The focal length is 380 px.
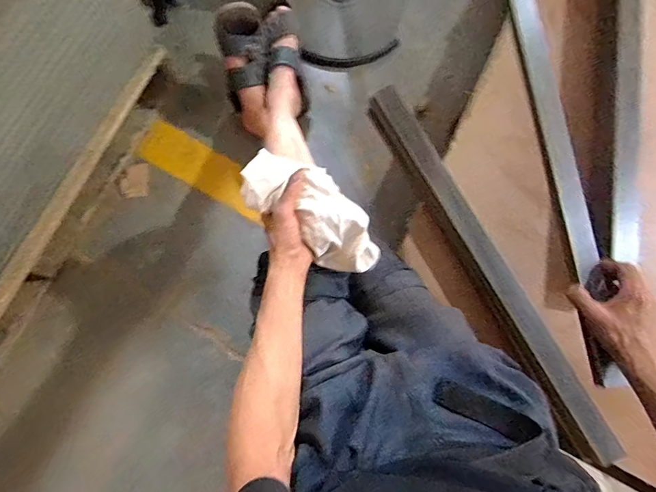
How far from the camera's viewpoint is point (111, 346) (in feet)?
2.538

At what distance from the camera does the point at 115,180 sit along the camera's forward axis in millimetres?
875

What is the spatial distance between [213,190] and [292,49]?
0.369m

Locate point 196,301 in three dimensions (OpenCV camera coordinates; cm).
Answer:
(-29.9, 12.7, 83.8)

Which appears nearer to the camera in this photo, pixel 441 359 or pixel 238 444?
pixel 238 444

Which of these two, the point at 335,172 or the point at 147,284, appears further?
the point at 335,172

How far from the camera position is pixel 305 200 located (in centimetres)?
50.7

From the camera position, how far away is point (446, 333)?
54.1cm

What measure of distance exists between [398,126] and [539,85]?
9.62 inches

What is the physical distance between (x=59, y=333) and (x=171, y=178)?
44.9cm

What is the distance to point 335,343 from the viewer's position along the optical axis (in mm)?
516

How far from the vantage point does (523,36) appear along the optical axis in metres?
0.632

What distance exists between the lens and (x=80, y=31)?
2.055 feet

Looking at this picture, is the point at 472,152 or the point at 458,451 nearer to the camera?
the point at 458,451

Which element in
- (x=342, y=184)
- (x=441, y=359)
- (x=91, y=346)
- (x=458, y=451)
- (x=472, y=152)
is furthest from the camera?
(x=342, y=184)

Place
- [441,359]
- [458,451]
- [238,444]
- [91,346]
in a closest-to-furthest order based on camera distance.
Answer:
[238,444] → [458,451] → [441,359] → [91,346]

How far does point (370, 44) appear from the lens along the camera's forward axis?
3.360ft

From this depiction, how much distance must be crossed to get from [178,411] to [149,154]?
1.982 ft

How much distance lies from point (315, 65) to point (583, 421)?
3.069ft

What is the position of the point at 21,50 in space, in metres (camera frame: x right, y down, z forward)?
(-0.499, -0.318, 0.576)

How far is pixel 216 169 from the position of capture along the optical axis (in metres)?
0.921

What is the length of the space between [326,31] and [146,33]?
424 millimetres

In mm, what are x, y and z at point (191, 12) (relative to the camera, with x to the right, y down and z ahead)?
(-351, -598, 947)
